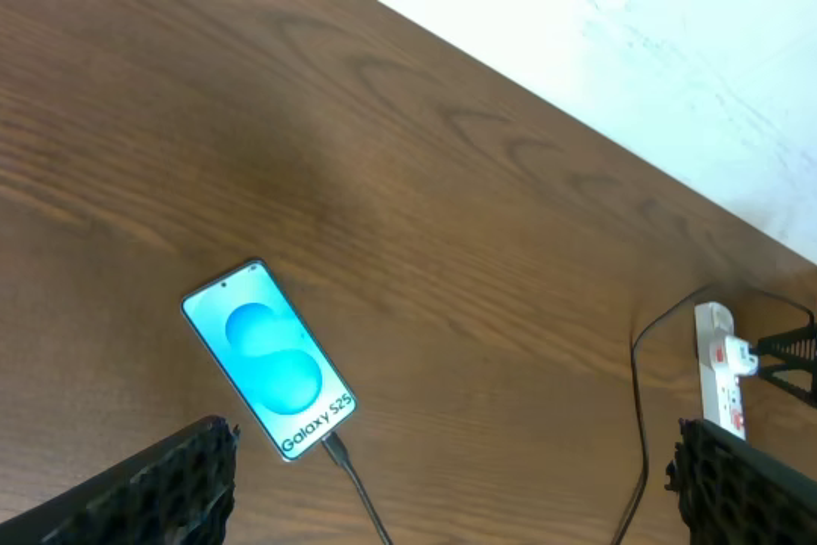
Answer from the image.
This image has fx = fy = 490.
A person stands in front of the camera, facing it. Which of their hands, right or left, is nearer to the white adapter?
Left.

Which way does the white adapter travel if it's shoved outward, away from the photo's middle, right or left?
Right.

Dragging both straight at the camera, does the white adapter reach it after the phone?
Yes.

Does the phone appear somewhere other than left of the photo's centre?
No.

